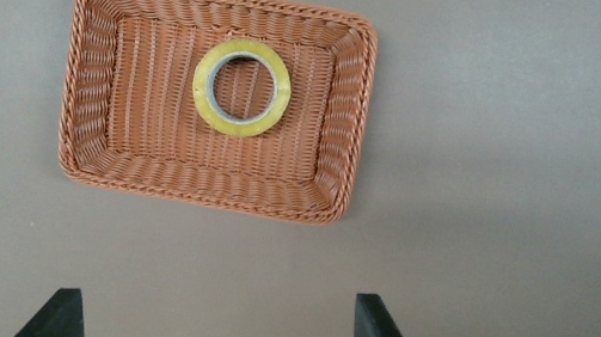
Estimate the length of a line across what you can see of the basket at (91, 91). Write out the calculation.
Physical span ≈ 34.6 cm
Edge pixels: (66, 71), (365, 124)
Span in the image = √((365 − 66)² + (124 − 71)²) = 304 px
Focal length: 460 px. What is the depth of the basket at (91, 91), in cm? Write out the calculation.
Distance from the camera = focal length × physical span ÷ span in the image = 460 × 34.6 ÷ 304 = 52.4 cm
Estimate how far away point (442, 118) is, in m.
0.58
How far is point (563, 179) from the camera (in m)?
0.59
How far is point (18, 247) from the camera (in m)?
0.61
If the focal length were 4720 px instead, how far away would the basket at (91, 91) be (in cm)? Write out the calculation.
Distance from the camera = focal length × physical span ÷ span in the image = 4720 × 34.6 ÷ 304 = 537.2 cm
